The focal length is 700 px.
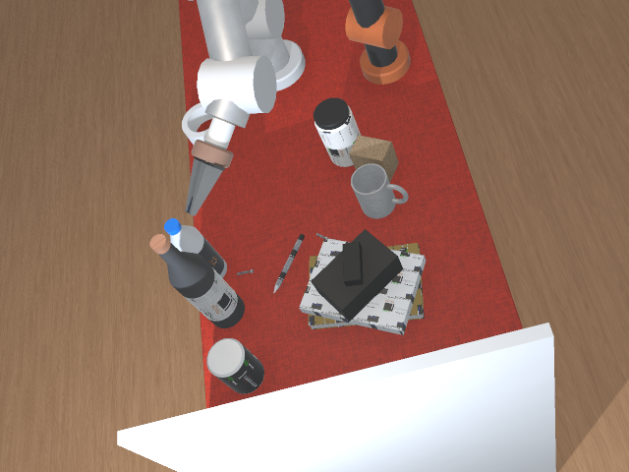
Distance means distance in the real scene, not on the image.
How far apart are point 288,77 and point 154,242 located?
64.7 centimetres

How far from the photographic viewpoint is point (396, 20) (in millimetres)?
1495

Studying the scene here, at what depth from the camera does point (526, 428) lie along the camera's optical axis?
1.270m

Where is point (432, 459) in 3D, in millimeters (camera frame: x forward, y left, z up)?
(1365, -230, -434)

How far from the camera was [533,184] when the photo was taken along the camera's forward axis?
6.777ft

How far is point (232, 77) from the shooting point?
1284mm

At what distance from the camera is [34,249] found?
2.524m

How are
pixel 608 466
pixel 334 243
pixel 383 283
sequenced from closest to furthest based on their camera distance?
1. pixel 383 283
2. pixel 334 243
3. pixel 608 466

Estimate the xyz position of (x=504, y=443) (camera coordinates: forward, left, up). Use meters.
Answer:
(1.343, -0.363, -0.397)

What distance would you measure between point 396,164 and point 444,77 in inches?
39.18

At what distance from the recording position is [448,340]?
126.7cm

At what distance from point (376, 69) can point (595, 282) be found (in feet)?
2.741

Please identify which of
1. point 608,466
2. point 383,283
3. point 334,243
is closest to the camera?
point 383,283

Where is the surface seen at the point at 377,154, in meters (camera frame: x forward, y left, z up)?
(1.413, -0.128, 0.163)

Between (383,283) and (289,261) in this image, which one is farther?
(289,261)

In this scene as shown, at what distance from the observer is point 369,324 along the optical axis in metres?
1.281

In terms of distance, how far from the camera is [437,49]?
2.423 metres

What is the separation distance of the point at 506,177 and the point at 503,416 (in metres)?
1.067

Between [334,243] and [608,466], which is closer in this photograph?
[334,243]

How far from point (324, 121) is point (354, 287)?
357 mm

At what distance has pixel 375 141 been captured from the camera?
1.431m

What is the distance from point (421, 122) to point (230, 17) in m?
0.466
